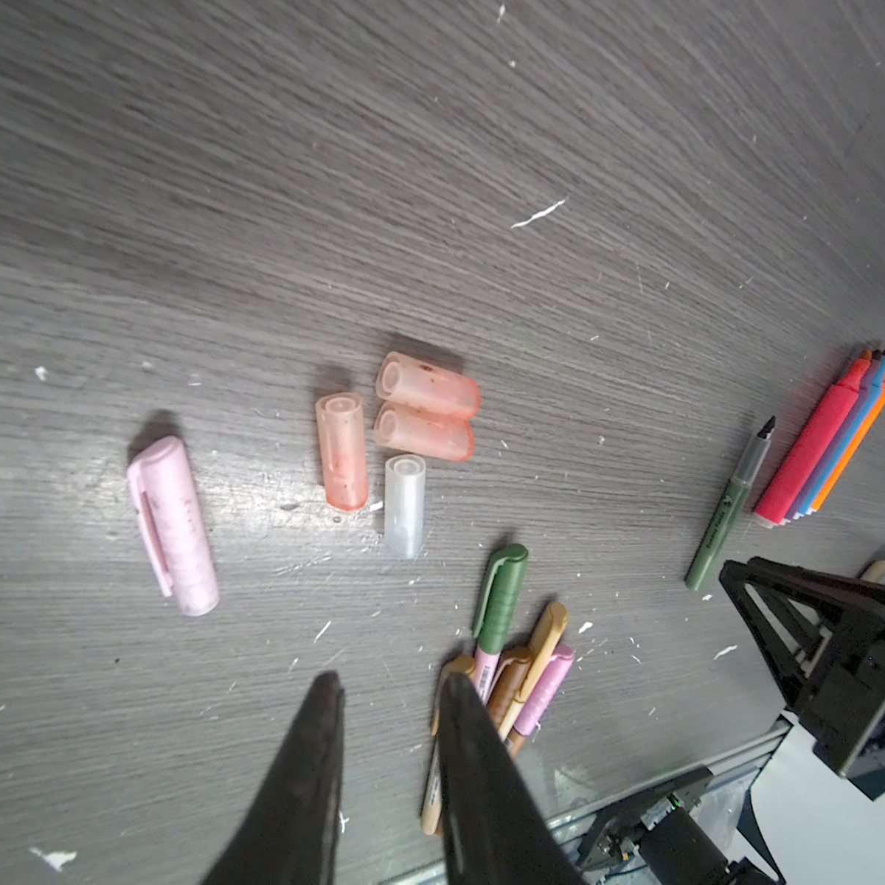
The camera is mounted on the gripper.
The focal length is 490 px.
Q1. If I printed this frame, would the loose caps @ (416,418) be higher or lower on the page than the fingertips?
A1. Higher

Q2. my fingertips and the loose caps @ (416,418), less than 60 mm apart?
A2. No

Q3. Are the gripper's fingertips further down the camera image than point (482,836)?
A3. No

